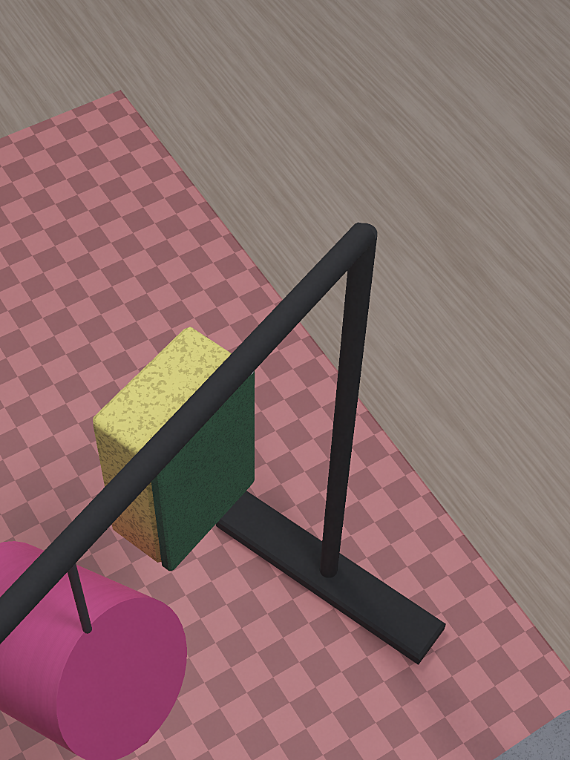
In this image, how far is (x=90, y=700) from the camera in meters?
0.552

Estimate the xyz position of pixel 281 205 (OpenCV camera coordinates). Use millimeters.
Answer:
(-6, -290, 2197)

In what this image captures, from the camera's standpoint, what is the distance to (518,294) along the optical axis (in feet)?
6.898

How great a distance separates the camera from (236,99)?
7.665 feet

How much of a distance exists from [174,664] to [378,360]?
1.460m

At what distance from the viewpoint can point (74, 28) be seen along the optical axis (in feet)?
7.976

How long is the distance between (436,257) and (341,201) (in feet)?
0.632

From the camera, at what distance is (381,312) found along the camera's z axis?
207.6cm

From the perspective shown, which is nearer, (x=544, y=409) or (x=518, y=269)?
(x=544, y=409)

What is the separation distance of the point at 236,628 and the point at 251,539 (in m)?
0.059

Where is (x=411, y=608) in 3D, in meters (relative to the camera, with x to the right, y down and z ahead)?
(0.080, 0.144, 0.831)

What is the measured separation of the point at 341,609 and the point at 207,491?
0.286 meters

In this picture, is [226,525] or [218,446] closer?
[218,446]

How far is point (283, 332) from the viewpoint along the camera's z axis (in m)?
0.538

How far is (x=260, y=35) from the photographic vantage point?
2431mm

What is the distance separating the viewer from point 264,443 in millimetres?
911

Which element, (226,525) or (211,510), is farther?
(226,525)
